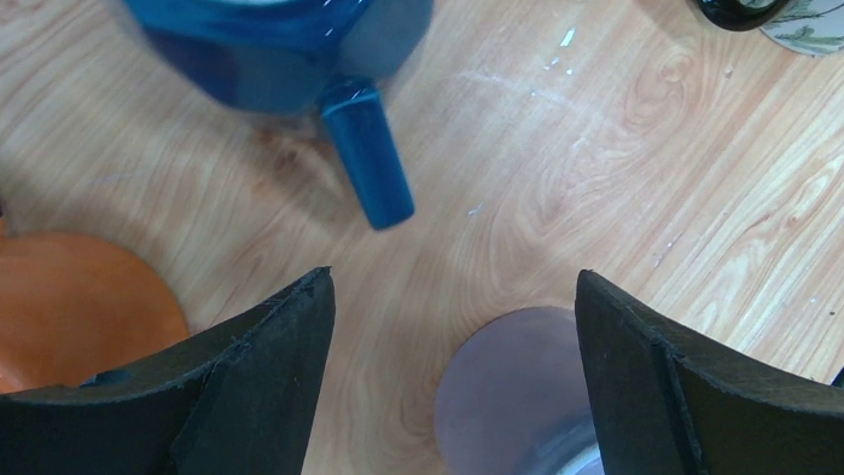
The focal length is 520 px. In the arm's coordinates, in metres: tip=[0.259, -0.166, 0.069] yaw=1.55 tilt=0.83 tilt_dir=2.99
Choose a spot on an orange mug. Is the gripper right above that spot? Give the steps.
Orange mug: at (56, 308)
Where the gripper would land: (430, 252)
Gap right in the picture ≈ -0.106 m
Gap up in the picture ≈ -0.007 m
Picture right, in the arm's axes = (cos(yaw), sin(yaw)) = (cos(1.55), sin(1.55)) = (0.021, 1.000)
Picture up, in the arm's axes = (-sin(yaw), cos(yaw)) = (-1.000, 0.021)
Move = gap right × picture right + gap up × picture up = -0.106 × (0.021, 1.000) + (-0.007) × (-1.000, 0.021) = (0.005, -0.106) m
New position = tip + move = (0.259, -0.166) + (0.005, -0.106) = (0.264, -0.272) m
Length of the move = √(0.005² + (-0.106)²) = 0.106 m
Lined up (within 0.02 m)? 0.106 ≥ 0.02, so no
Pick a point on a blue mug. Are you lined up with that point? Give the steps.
Blue mug: at (280, 10)
Where the gripper would land: (430, 252)
Gap right in the picture ≈ -0.039 m
Gap up in the picture ≈ 0.058 m
Picture right, in the arm's axes = (cos(yaw), sin(yaw)) = (cos(1.55), sin(1.55)) = (0.021, 1.000)
Picture up, in the arm's axes = (-sin(yaw), cos(yaw)) = (-1.000, 0.021)
Move = gap right × picture right + gap up × picture up = -0.039 × (0.021, 1.000) + 0.058 × (-1.000, 0.021) = (-0.059, -0.038) m
New position = tip + move = (0.259, -0.166) + (-0.059, -0.038) = (0.200, -0.204) m
Length of the move = √((-0.059)² + (-0.038)²) = 0.070 m
Lined up (within 0.02 m)? 0.070 ≥ 0.02, so no
